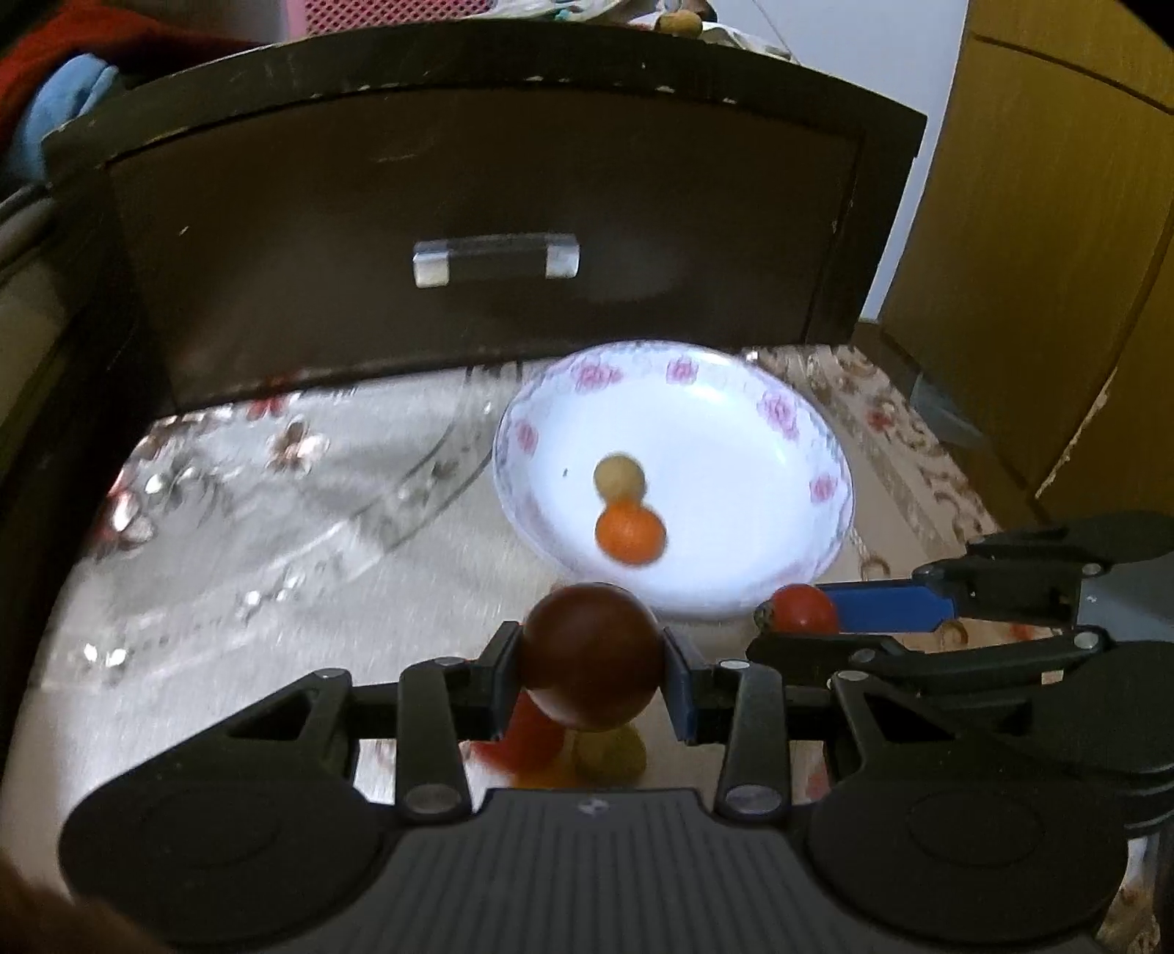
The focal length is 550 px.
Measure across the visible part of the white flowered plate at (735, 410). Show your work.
Actual size ≈ 17.9 cm
Opposite edges: (509, 402), (839, 549)
Size in the image = √((839 − 509)² + (549 − 402)²) = 361 px
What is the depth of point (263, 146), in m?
0.195
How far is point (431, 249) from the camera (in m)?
0.261
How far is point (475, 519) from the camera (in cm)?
27.1
